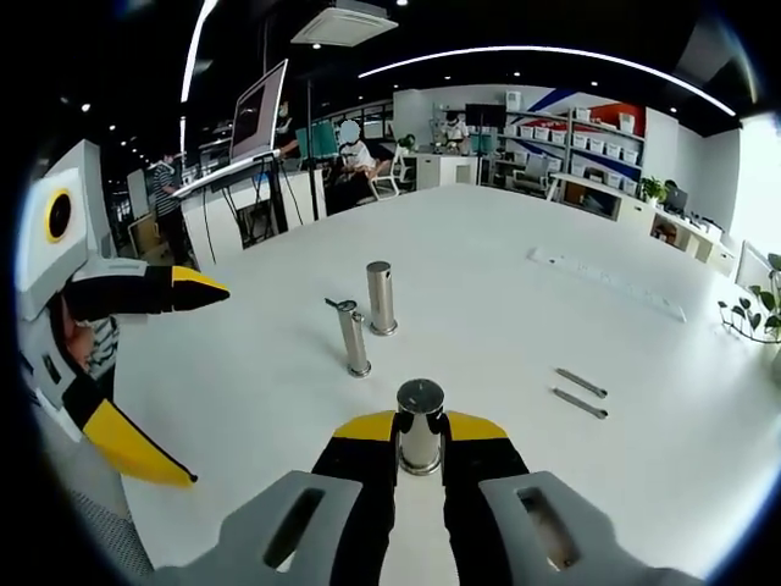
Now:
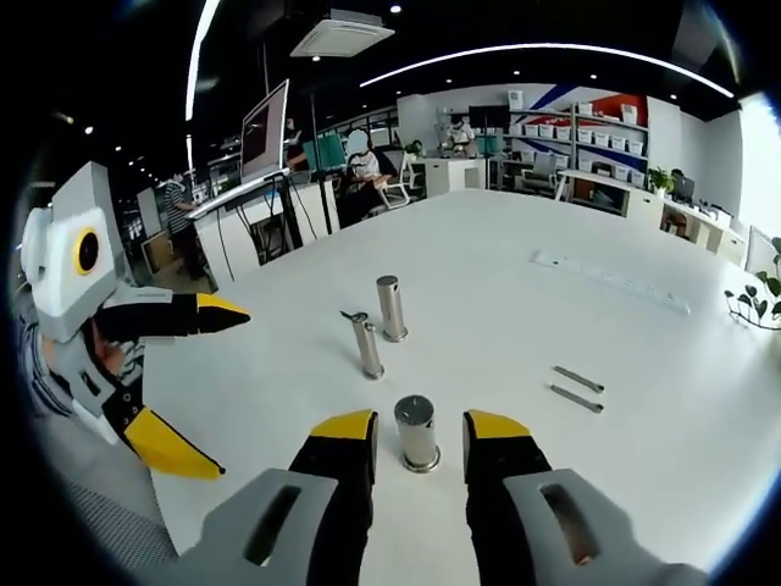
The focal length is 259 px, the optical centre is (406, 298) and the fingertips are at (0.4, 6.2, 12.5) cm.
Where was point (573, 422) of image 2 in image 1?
[577, 428]
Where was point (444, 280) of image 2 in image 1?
[437, 271]
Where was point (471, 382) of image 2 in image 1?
[466, 380]
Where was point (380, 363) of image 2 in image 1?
[366, 358]
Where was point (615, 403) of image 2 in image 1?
[618, 409]
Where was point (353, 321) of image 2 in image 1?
[339, 310]
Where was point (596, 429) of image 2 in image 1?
[600, 436]
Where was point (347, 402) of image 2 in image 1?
[330, 402]
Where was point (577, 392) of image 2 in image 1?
[581, 396]
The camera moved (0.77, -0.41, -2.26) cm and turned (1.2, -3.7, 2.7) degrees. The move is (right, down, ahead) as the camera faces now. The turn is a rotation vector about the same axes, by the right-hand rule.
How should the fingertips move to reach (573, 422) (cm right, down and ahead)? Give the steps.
Match in image 1: (577, 428)
Lens distortion: too large to triangulate
Estimated depth ≈ 15.1 cm
Right of the camera ≈ 12.8 cm
Down from the camera ≈ 9.4 cm
From the fingertips = (right, down, depth) - fingertips = (12.8, 9.4, 15.1) - (0.4, 6.2, 12.5) = (12.4, 3.2, 2.6) cm
Would the fingertips close on that exact spot? no
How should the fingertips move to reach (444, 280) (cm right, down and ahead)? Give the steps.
Match in image 1: (437, 271)
Lens distortion: small
Corrected for the turn = (437, 271) rotated by (-1.2, 3.7, -2.7) degrees = (453, 274)
Disparity in x = 453 - 444 = 9 px, too small to triangulate
Estimated depth ≈ 34.9 cm
Right of the camera = (x - centre x) × depth / focal length = (444 - 406) × 34.9 / 259 = 5.1 cm
Down from the camera = (y - centre y) × depth / focal length = (280 - 298) × 34.9 / 259 = -2.4 cm
From the fingertips = (right, down, depth) - fingertips = (5.1, -2.4, 34.9) - (0.4, 6.2, 12.5) = (4.7, -8.6, 22.4) cm
Would the fingertips close on that exact spot? no
